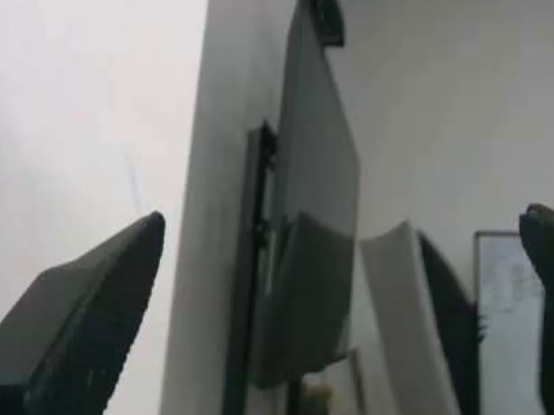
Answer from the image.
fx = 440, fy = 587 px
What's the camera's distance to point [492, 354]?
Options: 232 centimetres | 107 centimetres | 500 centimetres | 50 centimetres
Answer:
232 centimetres
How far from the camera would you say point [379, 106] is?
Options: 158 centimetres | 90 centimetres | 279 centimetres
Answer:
279 centimetres
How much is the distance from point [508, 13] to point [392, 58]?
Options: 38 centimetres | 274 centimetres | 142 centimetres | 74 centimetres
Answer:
74 centimetres
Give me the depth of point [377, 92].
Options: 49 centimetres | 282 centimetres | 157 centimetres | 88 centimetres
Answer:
282 centimetres
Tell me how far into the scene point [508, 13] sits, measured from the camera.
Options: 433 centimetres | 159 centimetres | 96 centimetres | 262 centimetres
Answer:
262 centimetres
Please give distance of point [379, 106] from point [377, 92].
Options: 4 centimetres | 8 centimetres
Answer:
8 centimetres
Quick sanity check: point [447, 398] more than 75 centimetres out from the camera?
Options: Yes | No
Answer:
Yes
